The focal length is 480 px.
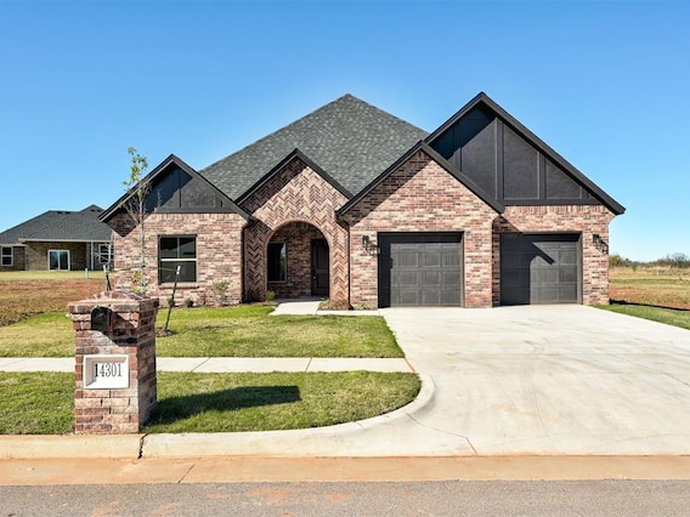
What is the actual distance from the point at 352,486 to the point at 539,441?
7.33 feet

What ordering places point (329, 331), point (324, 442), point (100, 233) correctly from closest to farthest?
point (324, 442) < point (329, 331) < point (100, 233)

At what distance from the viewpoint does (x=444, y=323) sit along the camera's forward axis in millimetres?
13114

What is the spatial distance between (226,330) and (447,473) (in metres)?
8.31

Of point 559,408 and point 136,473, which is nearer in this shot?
point 136,473

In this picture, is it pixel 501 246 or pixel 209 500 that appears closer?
pixel 209 500

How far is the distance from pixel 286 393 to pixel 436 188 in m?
11.8

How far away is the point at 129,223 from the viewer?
1763 centimetres

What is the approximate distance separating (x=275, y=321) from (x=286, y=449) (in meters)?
8.65

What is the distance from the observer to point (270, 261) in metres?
20.8

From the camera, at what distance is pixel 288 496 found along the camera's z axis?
12.9 ft

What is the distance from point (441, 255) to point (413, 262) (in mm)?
1008

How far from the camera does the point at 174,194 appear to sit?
57.8 feet

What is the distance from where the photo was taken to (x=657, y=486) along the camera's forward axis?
4.20m

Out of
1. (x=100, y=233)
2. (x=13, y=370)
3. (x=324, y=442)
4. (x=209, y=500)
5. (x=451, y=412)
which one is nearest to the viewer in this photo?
(x=209, y=500)

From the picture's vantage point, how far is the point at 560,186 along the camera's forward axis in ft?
58.6

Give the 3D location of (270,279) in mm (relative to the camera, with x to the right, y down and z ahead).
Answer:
(-3236, 918, 20789)

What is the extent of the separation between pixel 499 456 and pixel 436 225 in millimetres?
12356

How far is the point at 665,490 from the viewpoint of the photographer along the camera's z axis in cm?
411

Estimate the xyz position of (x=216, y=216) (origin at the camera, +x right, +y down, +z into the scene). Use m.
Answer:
(-4.72, -1.55, 17.66)

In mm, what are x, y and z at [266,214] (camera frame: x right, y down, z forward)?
(-3023, -1713, 18510)

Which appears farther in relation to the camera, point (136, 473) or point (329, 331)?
point (329, 331)

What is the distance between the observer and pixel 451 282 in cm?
1697
